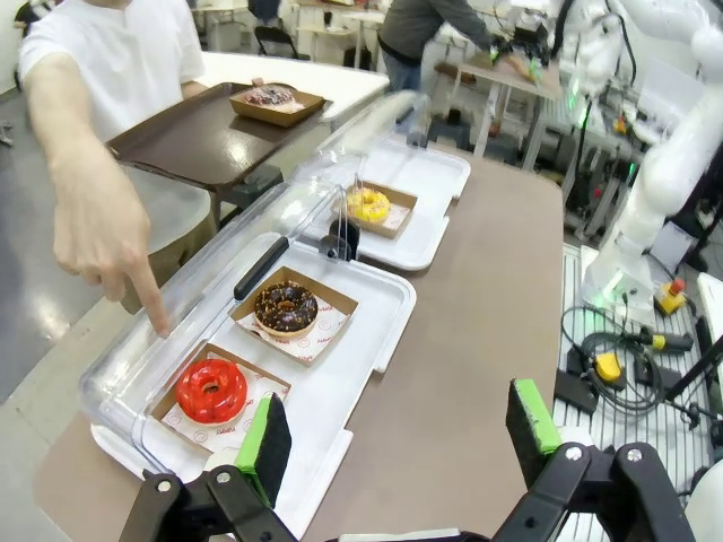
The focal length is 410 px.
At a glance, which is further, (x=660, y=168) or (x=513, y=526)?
(x=660, y=168)

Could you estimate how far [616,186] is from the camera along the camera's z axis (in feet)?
6.92

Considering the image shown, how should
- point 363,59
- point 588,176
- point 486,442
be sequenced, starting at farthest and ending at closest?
point 363,59
point 588,176
point 486,442

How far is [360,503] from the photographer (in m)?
0.43

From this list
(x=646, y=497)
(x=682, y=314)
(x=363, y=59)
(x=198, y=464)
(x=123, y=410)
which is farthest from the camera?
(x=363, y=59)

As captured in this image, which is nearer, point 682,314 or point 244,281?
point 244,281

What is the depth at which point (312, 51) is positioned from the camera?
352.4cm

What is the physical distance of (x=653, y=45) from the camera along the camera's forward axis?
2.60 metres

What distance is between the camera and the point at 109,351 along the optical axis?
1.145ft

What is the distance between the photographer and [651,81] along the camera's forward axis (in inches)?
64.12

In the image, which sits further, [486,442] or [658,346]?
[658,346]

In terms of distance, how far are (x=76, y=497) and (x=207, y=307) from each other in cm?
32.0

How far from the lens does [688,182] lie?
634mm

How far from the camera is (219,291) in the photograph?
392 mm

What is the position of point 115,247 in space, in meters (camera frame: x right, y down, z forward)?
(-0.191, -0.022, 0.280)

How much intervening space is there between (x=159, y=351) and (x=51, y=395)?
1.47 metres

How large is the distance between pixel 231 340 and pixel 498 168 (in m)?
0.82

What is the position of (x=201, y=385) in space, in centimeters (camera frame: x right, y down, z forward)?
(-19.7, 13.5, 46.9)

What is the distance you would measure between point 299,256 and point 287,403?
264 millimetres

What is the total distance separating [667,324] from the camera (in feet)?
2.85

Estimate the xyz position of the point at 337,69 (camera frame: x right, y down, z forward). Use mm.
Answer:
(-101, -891, 1607)

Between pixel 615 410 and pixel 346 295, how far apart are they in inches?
22.99

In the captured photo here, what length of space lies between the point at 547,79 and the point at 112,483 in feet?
8.47
